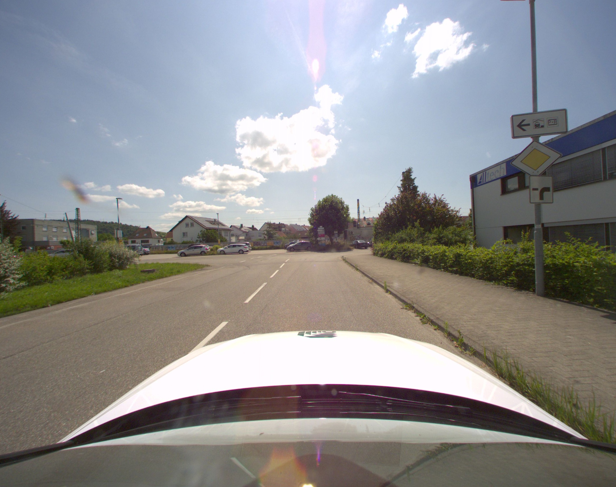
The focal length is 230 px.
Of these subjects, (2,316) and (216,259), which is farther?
(216,259)

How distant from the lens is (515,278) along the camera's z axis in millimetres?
5773

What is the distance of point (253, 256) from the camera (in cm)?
2911

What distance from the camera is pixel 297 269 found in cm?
1310

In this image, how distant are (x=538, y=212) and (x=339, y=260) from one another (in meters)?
11.9

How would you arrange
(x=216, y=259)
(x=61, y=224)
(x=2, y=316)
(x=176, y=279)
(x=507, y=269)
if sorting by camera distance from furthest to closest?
1. (x=61, y=224)
2. (x=216, y=259)
3. (x=176, y=279)
4. (x=2, y=316)
5. (x=507, y=269)

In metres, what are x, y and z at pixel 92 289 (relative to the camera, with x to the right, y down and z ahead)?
(-8.76, 1.83, 9.83)

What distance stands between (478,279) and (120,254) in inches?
882

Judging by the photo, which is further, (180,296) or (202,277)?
(202,277)

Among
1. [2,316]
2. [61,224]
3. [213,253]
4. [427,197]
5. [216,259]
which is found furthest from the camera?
[61,224]

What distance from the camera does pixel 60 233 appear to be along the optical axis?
74.9 m

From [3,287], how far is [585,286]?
18116 mm

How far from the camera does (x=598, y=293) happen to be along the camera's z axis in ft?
13.6

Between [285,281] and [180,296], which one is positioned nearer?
[180,296]

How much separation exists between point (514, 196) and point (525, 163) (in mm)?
10635

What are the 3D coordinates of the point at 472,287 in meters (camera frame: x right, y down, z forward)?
(4.35, 1.14, 6.11)

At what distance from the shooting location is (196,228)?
6760 centimetres

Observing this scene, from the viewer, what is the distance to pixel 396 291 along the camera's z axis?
6319 millimetres

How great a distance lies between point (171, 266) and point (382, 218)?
17579mm

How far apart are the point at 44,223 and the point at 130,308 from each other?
95514 millimetres

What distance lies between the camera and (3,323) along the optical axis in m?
5.97

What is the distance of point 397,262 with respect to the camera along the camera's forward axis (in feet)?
43.1

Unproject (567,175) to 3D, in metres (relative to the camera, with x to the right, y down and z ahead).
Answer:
(11.75, -3.03, 10.31)
